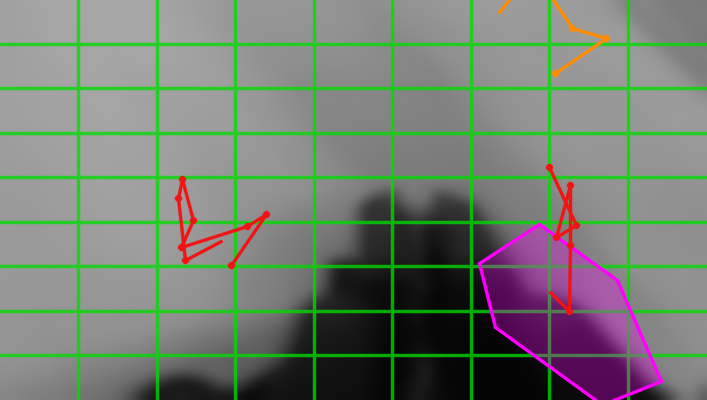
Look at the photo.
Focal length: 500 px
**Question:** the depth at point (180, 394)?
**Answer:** roughly 6.2 centimetres

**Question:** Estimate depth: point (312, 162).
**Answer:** roughly 10.3 centimetres

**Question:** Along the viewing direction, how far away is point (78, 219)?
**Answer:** roughly 8.8 centimetres

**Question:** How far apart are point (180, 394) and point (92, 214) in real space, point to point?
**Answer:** roughly 4.2 centimetres

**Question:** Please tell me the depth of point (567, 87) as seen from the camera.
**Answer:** roughly 11.5 centimetres

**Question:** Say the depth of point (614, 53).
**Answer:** roughly 12.2 centimetres

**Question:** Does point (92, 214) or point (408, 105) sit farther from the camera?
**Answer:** point (408, 105)

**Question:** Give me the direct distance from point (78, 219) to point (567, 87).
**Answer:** roughly 10.6 centimetres

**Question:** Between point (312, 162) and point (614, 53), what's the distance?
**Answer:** roughly 8.1 centimetres

